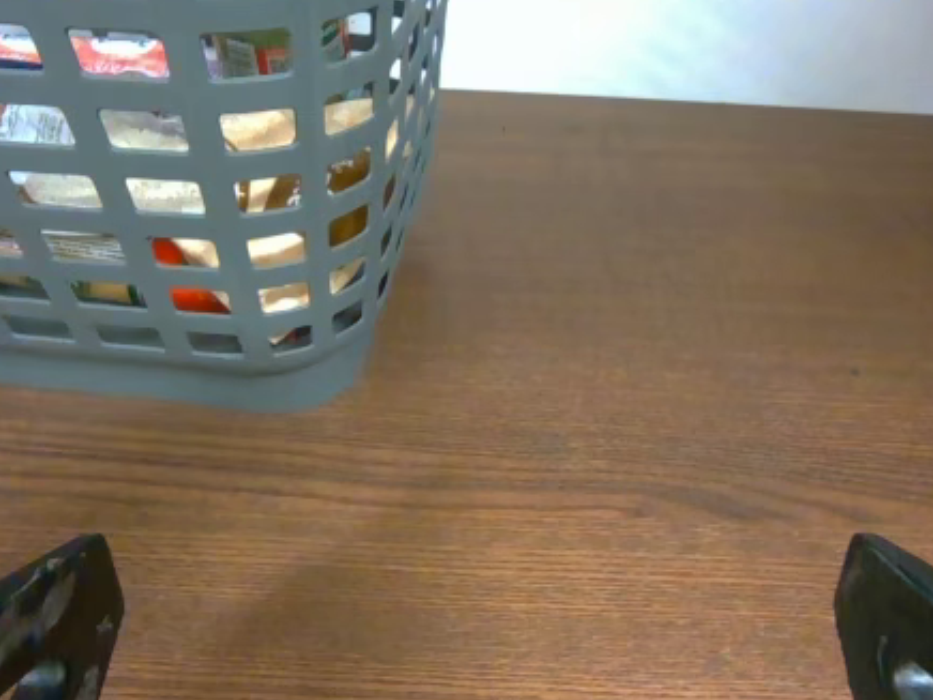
quick check: the basket at (131, 290) left or right of the tool tip
Tell me briefly.
Answer: Should be left.
